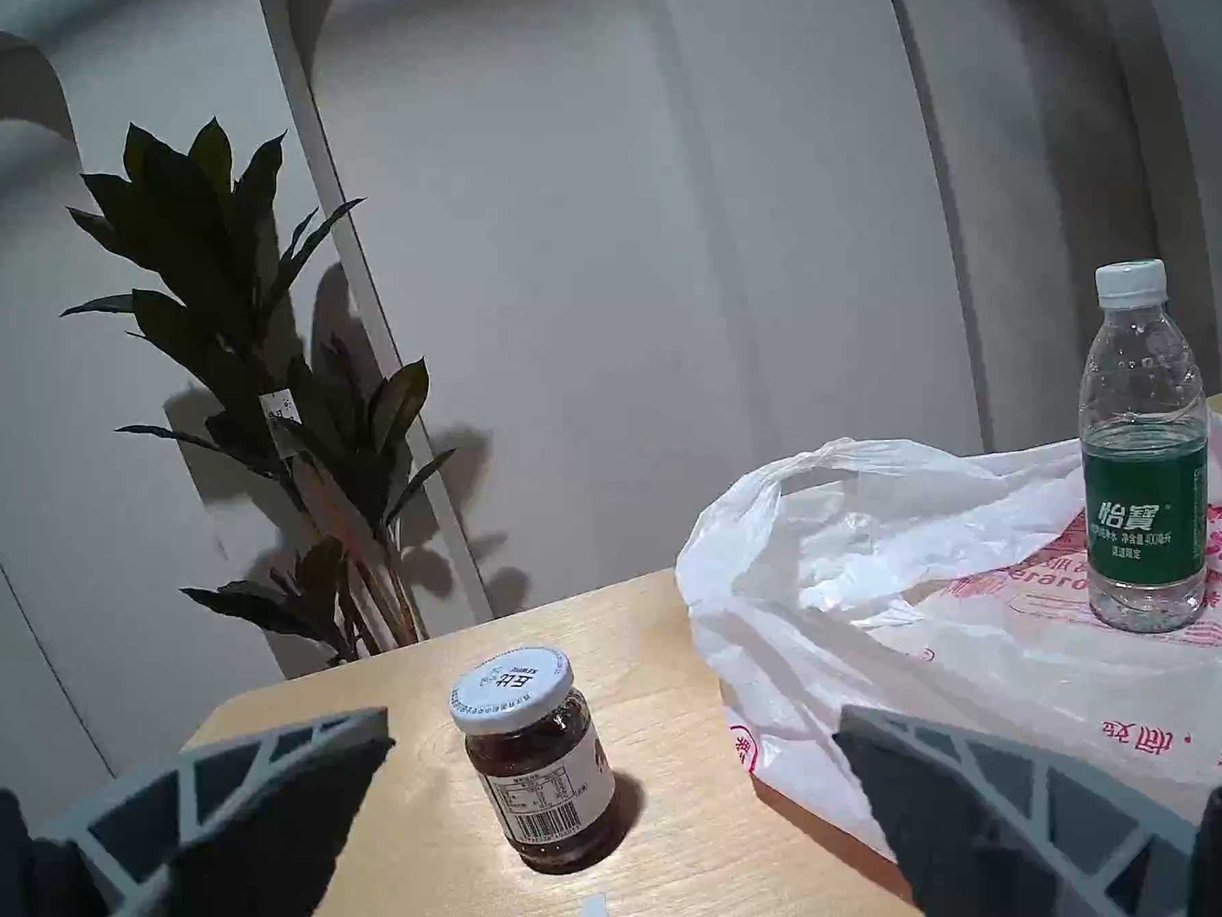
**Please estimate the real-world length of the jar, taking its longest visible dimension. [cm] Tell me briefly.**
10.5 centimeters or so.

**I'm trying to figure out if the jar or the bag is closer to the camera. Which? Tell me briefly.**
The jar is closer.

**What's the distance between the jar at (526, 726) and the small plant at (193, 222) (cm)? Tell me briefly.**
Roughly 118.4 centimeters in a straight line.

